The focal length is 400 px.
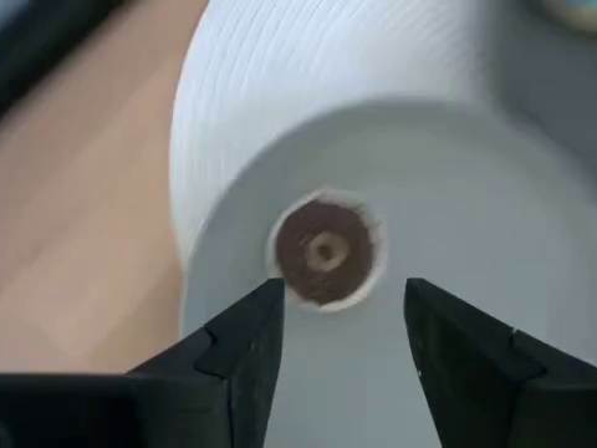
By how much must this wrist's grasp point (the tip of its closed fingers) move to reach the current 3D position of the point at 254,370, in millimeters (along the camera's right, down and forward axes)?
(-21, 4, -42)

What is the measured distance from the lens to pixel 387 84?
19.9 centimetres

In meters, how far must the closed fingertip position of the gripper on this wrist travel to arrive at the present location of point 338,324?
0.079

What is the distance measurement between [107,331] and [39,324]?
0.029 m

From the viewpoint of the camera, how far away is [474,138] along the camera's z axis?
0.190 metres

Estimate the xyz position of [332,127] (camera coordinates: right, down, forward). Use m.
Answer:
(0.016, -0.045, 0.190)

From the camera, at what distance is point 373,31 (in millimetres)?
200

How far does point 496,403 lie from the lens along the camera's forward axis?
65mm

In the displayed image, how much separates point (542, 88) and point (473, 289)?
0.343 feet

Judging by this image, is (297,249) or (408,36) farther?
(408,36)

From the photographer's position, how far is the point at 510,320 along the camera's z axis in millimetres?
191

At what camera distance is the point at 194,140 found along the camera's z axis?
189 millimetres

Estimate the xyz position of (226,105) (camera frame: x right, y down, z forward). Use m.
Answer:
(-0.034, -0.056, 0.191)

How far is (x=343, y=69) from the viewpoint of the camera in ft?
0.648

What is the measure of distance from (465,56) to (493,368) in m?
0.183

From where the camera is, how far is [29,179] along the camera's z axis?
0.594 ft

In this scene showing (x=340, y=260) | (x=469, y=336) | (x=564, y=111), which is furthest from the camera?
(x=564, y=111)

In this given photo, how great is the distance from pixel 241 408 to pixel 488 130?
0.179 meters

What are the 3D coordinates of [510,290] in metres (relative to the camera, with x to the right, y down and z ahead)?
(0.104, 0.033, 0.193)

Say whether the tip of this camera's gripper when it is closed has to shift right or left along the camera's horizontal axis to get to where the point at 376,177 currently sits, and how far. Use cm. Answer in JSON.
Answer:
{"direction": "right", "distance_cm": 2.3}

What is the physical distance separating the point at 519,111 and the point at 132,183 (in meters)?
0.186

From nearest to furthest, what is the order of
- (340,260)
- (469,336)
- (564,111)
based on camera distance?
(469,336) → (340,260) → (564,111)

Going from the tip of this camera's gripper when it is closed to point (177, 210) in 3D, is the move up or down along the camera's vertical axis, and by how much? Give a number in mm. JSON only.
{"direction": "up", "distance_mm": 26}

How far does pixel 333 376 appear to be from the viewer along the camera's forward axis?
7.09 inches

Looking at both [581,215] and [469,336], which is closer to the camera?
[469,336]

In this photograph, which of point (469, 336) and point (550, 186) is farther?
point (550, 186)

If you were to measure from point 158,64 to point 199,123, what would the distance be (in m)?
0.035
